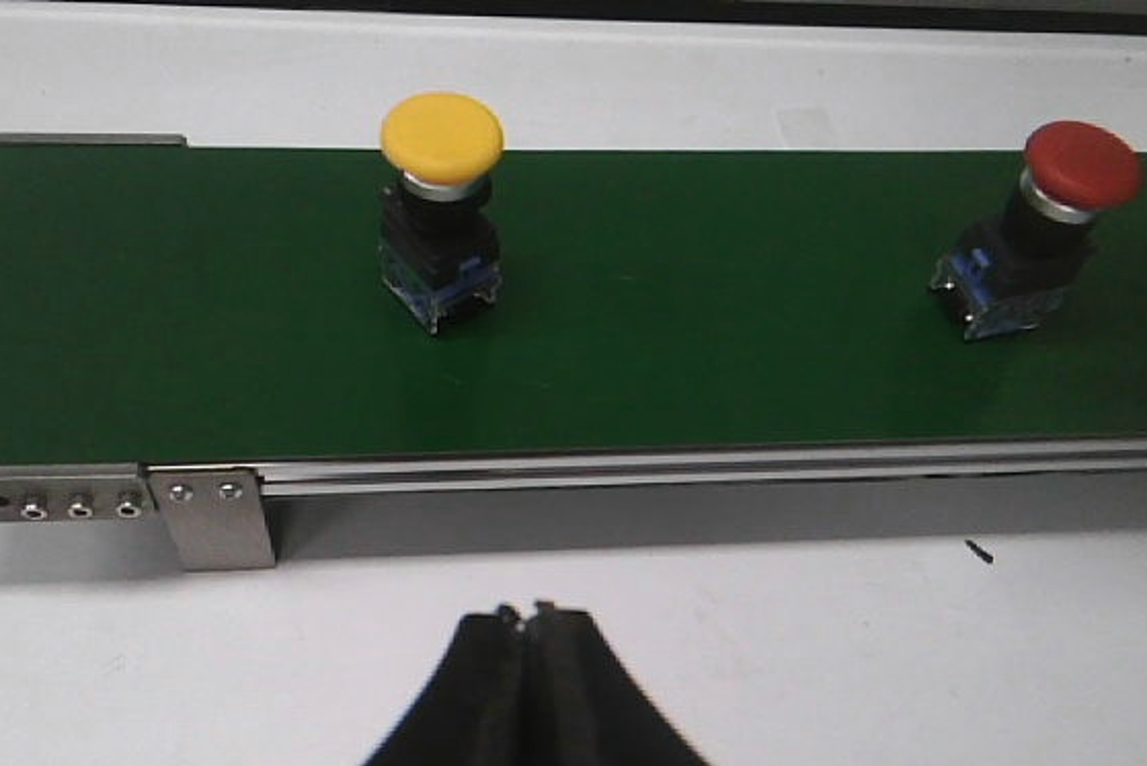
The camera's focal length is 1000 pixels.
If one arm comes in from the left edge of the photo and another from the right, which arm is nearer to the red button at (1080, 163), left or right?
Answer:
Right
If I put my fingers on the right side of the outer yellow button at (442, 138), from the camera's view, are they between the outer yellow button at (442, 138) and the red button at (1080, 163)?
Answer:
Yes
